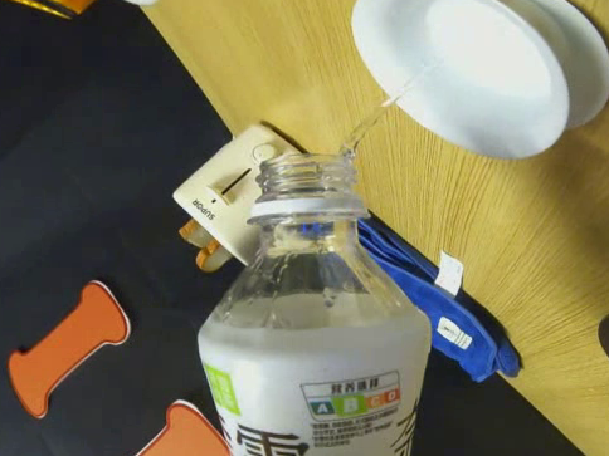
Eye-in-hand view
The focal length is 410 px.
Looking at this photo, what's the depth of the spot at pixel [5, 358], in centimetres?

Approximately 57.9cm.

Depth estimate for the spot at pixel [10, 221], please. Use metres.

Approximately 0.590m.

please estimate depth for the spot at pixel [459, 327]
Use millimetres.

Approximately 434mm.

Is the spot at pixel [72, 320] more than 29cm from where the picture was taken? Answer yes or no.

Yes.

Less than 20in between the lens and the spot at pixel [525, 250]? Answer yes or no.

Yes.

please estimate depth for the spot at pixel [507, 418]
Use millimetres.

Approximately 450mm.

